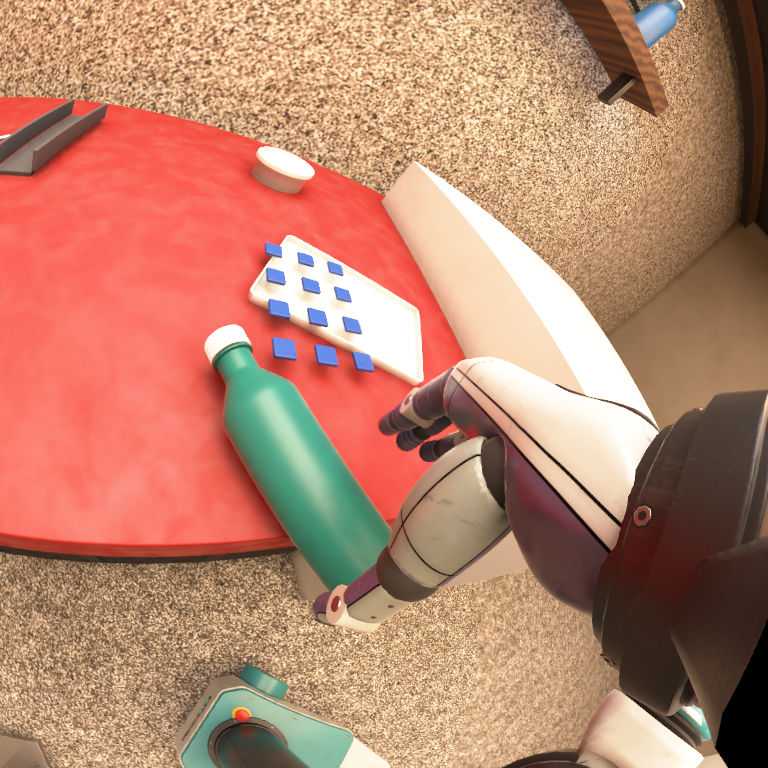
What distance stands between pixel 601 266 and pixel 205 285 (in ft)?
6.58

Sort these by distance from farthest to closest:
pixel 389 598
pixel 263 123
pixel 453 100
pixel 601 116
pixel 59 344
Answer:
pixel 601 116 → pixel 453 100 → pixel 263 123 → pixel 59 344 → pixel 389 598

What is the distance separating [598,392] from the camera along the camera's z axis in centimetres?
42.6

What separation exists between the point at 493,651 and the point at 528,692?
41.5 centimetres

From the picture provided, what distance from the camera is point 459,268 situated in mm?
552

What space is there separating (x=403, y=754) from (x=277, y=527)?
1.33 meters

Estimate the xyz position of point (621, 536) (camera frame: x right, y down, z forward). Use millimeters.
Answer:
(40, 26, 42)

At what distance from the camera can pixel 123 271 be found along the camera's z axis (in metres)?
0.23

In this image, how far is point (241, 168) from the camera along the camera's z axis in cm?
46.5

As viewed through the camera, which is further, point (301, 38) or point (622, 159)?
point (622, 159)

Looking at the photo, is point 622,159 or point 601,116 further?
point 622,159

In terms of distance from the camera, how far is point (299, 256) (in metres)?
0.37

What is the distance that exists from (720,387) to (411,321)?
2.71 meters

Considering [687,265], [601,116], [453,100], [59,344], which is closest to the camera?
[59,344]

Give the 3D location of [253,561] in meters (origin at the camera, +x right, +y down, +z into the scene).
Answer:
(-0.412, 0.560, 0.889)

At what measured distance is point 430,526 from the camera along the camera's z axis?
8.0 cm

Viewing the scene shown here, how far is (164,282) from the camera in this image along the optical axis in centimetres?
25.8

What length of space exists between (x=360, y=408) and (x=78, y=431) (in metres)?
0.25

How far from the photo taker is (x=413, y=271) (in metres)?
0.60

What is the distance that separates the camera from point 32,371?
5.59 inches

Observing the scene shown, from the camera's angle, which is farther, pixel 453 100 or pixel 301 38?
pixel 453 100

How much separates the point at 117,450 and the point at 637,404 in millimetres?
1093

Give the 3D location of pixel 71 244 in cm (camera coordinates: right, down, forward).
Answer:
(-30.8, -13.7, 20.2)
